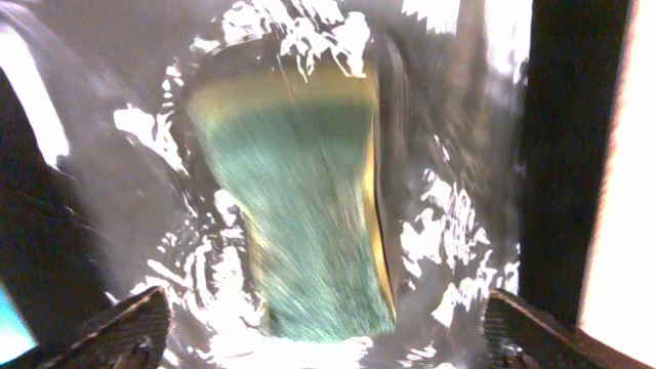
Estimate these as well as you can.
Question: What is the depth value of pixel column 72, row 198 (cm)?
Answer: 12.9

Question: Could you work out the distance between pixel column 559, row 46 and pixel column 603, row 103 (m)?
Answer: 0.023

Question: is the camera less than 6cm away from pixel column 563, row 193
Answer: no

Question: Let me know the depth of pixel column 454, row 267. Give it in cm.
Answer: 15.1

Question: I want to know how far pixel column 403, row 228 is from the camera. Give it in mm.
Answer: 144

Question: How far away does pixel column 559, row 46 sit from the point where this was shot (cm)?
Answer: 10.3

